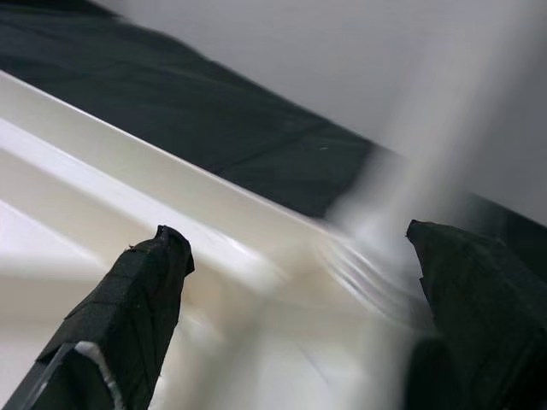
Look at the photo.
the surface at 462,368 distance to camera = 74 millimetres
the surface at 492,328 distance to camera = 67 millimetres
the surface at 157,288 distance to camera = 79 millimetres
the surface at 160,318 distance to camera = 81 millimetres
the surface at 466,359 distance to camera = 73 millimetres
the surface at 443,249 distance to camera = 86 millimetres
